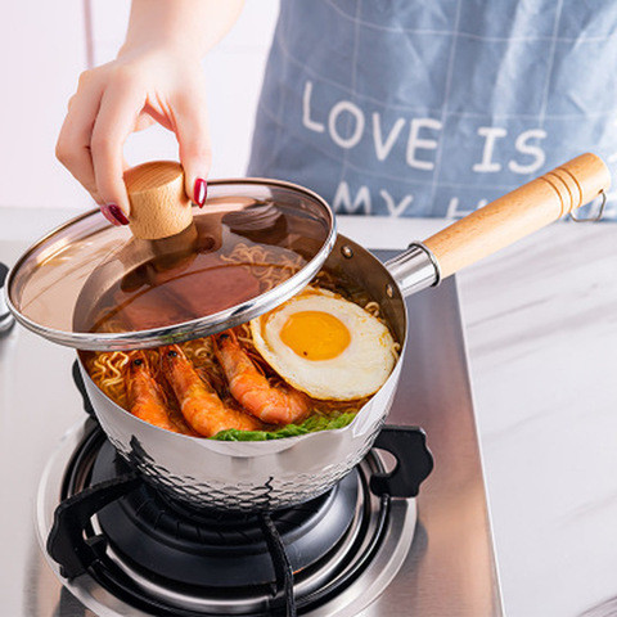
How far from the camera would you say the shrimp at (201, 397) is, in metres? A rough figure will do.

0.64 metres

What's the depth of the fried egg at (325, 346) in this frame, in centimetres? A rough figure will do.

69 centimetres

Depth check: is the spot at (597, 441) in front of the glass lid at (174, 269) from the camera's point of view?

No

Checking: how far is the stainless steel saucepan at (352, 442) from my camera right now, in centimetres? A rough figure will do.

59 centimetres

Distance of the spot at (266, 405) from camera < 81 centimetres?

Yes

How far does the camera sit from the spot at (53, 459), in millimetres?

699 millimetres

